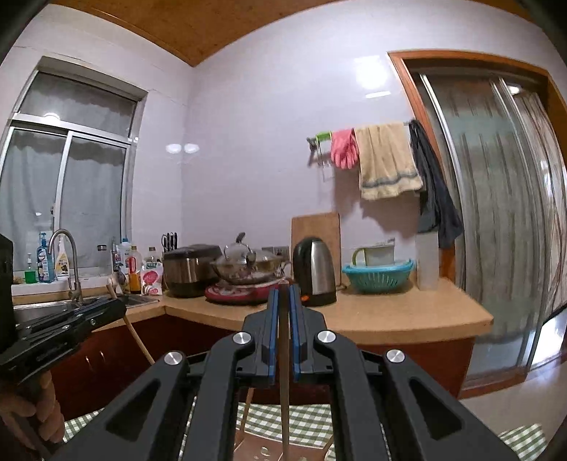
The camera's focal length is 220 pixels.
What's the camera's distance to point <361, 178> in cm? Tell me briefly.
Point <361, 178> sits 96.7 cm from the camera.
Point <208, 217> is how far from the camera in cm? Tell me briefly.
Point <208, 217> appears at a camera distance of 147.9 cm.
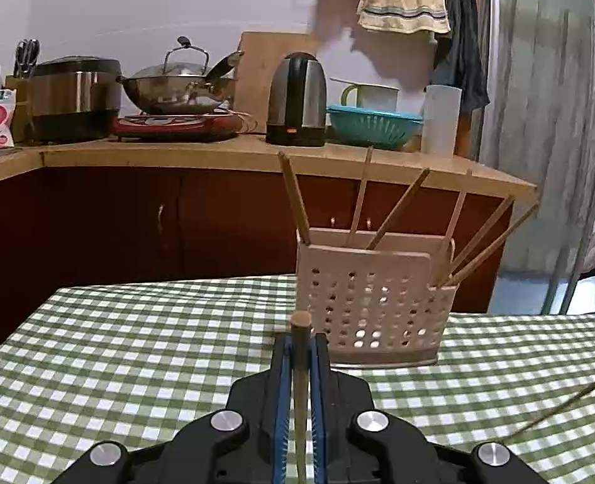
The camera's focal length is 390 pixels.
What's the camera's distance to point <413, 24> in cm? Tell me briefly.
Point <413, 24> sits 105.6 cm from the camera.
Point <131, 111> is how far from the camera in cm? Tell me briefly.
Point <131, 111> appears at a camera distance of 111.2 cm.
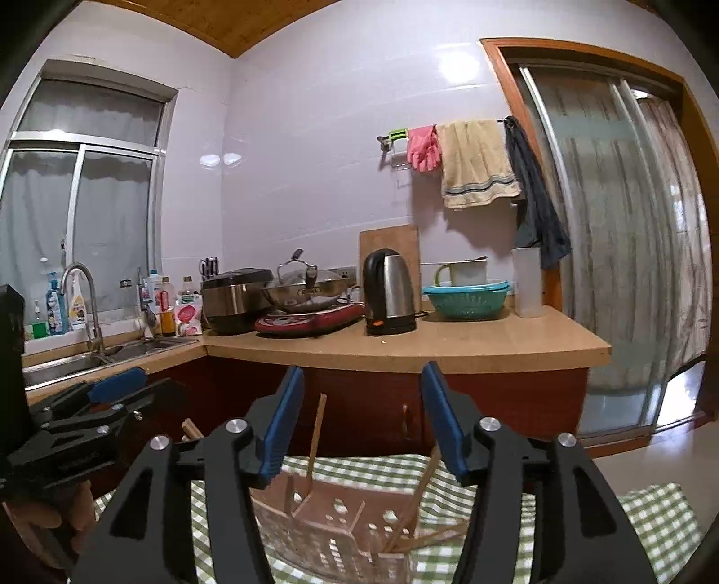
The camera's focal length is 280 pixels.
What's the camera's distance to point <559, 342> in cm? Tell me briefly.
Point <559, 342> sits 46.4 cm from the camera.
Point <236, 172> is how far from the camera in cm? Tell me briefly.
Point <236, 172> appears at a camera distance of 145.2 cm.
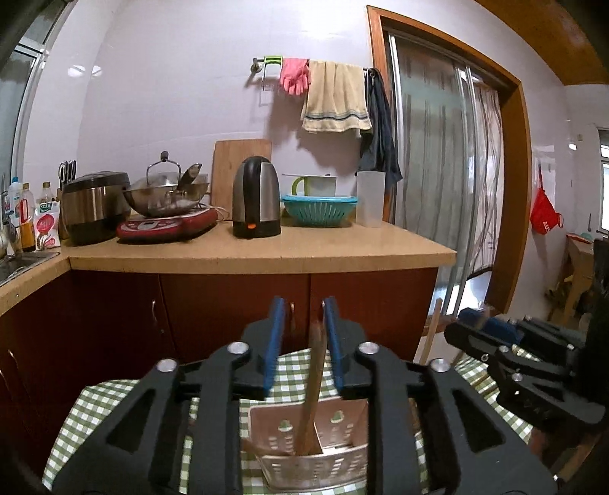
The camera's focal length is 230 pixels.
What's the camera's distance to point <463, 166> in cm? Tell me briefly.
Point <463, 166> sits 129.5 cm from the camera.
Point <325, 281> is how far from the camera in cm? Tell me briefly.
Point <325, 281> appears at a camera distance of 54.0 cm.
